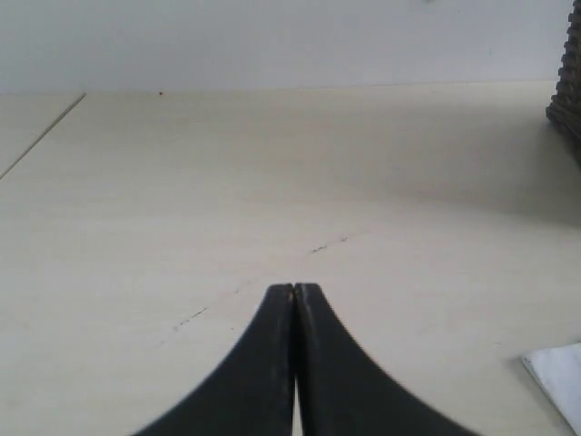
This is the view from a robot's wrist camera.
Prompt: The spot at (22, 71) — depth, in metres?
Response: 0.629 meters

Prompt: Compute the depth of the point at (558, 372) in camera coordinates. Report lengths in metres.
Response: 0.262 meters

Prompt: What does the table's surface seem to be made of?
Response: It looks like pale wood or a wood-like laminate.

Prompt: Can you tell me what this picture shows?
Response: A mostly bare, pale tabletop with a few dark scuff marks, a dark textured object at the right edge, a bit of something white in the lower right corner, and the dark gripper at the bottom.

